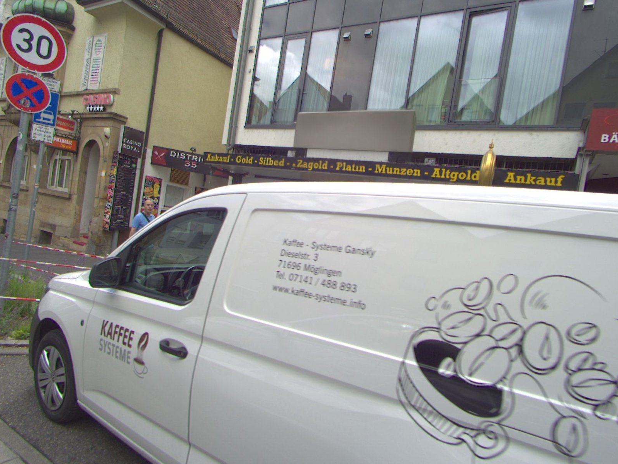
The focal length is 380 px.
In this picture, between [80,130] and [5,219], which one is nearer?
[80,130]

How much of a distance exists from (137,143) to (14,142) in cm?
697

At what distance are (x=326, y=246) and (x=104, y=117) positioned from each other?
12378 mm

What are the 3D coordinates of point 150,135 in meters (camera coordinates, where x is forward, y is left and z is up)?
(12.57, 5.13, 2.99)

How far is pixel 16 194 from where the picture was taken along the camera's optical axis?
14678 millimetres

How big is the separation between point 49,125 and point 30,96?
3.73m

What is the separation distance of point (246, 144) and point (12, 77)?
7818mm

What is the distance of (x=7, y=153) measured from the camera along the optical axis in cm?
1507

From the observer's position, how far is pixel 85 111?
40.7ft

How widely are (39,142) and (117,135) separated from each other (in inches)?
169

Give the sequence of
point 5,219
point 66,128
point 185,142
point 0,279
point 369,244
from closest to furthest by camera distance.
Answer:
point 369,244 → point 0,279 → point 66,128 → point 185,142 → point 5,219

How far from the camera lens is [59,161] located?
13669mm

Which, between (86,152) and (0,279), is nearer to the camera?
(0,279)

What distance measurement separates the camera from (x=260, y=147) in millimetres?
11732

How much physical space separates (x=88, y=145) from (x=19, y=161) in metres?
5.29

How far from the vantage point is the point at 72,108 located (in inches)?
505

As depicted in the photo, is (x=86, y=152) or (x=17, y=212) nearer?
(x=86, y=152)

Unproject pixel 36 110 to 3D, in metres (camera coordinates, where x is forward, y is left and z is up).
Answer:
(4.45, 3.10, 1.33)

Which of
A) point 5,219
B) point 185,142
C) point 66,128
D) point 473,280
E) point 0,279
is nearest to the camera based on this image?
point 473,280

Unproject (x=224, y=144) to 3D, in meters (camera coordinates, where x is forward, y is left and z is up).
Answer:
(12.39, 2.71, 2.68)

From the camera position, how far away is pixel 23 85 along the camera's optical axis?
172 inches

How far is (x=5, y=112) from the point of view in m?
13.5

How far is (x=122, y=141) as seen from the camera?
1149 cm
